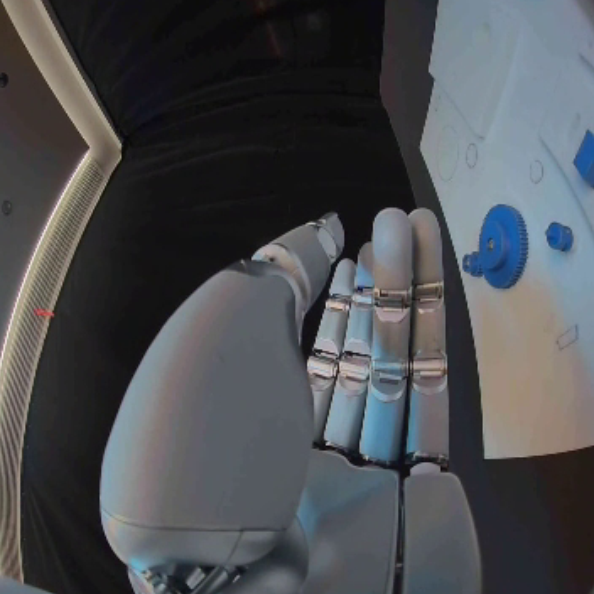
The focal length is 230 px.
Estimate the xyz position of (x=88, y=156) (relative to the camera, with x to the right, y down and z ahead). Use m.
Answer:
(-1.403, -0.813, 1.069)

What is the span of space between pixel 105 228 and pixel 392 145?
1.470m

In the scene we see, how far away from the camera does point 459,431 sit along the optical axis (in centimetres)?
23.5

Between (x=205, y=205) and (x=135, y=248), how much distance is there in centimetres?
36.8

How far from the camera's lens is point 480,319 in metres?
0.207

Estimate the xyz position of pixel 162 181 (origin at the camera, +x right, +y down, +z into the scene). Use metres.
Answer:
(-0.683, -0.492, 1.016)

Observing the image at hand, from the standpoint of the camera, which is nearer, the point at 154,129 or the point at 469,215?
the point at 469,215

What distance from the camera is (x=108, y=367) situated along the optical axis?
68.4cm

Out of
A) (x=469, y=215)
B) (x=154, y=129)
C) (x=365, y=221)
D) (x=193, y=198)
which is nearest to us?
(x=469, y=215)

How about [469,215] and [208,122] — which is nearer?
[469,215]

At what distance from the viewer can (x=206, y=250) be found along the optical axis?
0.796 m

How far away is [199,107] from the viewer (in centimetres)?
113.6

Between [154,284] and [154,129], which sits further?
[154,129]

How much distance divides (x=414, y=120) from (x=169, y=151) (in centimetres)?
127.3

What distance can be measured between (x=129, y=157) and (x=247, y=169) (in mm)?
1037

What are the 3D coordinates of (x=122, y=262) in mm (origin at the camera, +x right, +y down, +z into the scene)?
(-793, -139, 863)

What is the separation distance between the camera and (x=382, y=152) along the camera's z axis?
831 mm

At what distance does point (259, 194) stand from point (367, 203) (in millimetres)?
399

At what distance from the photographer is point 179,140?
3.674 feet

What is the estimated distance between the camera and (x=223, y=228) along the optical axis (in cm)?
82.0

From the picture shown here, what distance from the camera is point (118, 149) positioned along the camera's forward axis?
127.0 cm

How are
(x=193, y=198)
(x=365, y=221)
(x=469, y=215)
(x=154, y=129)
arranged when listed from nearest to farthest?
(x=469, y=215)
(x=365, y=221)
(x=193, y=198)
(x=154, y=129)

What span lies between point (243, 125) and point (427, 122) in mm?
974
